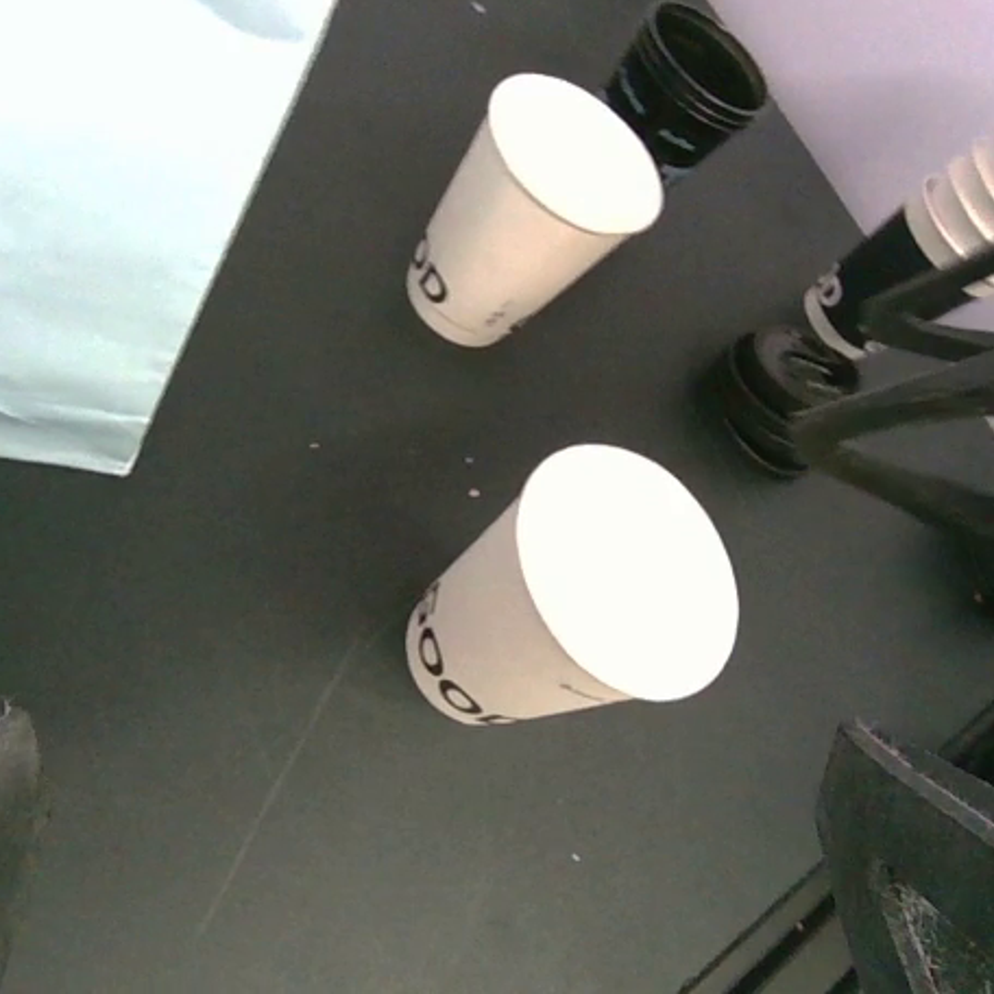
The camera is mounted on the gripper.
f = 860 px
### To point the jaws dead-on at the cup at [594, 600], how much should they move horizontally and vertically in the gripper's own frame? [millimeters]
48 millimeters to the right, 77 millimeters down

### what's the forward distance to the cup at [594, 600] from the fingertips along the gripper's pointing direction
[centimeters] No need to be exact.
15 centimeters

